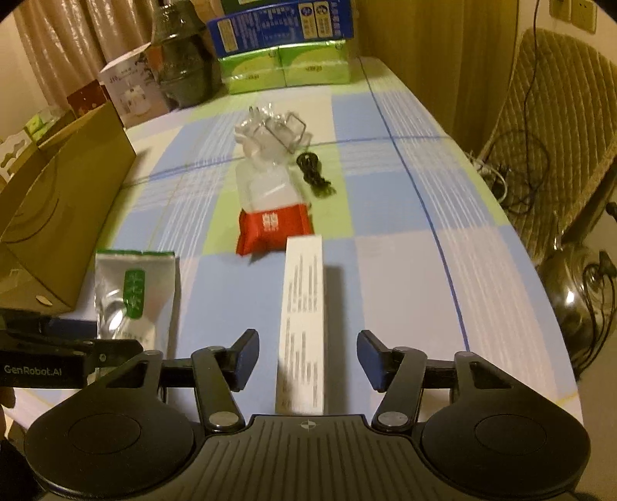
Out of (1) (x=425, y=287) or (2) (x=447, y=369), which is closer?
(2) (x=447, y=369)

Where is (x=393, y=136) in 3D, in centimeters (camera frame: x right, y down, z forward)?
(11.7, -17.8, 35.5)

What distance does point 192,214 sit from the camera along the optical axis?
0.32 meters

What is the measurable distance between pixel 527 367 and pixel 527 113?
0.73 meters

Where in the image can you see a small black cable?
(314, 174)

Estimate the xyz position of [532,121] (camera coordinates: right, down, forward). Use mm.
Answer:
(590, -380, 510)

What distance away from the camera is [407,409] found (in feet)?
0.20

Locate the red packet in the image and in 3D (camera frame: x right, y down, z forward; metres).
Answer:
(274,229), at (-0.029, -0.032, 0.249)

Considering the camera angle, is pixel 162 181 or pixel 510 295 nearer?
pixel 510 295

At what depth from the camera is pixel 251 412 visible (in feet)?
0.58

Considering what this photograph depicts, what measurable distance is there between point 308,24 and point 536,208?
70.1 cm

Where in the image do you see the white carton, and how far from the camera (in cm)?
(303, 324), 12.9 cm

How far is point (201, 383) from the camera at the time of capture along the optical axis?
0.07 metres

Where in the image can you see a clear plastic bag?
[268,189]

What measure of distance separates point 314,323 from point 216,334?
0.12 meters

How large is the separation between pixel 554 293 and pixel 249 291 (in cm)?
52.7

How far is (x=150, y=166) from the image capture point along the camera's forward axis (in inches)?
16.31

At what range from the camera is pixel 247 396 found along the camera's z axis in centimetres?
18.5

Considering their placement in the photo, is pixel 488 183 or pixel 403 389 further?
pixel 488 183

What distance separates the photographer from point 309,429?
0.182 feet

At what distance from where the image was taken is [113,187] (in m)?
0.37

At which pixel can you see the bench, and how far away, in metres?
(405,270), 0.229 metres
